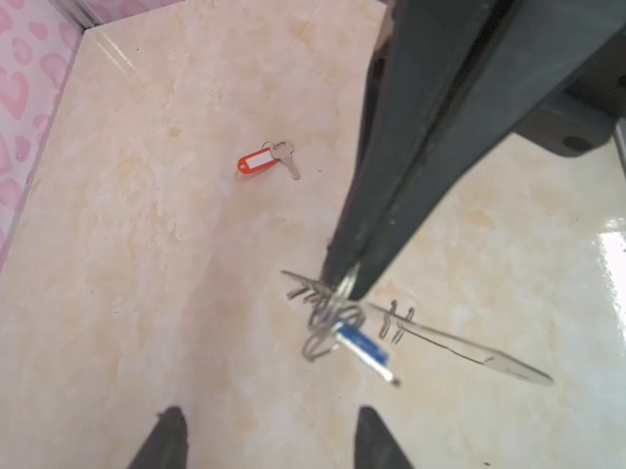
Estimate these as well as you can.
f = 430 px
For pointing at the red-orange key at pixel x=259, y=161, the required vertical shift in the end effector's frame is down.
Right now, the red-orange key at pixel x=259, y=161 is 394 mm from the gripper tips.
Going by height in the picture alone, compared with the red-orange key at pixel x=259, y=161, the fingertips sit lower.
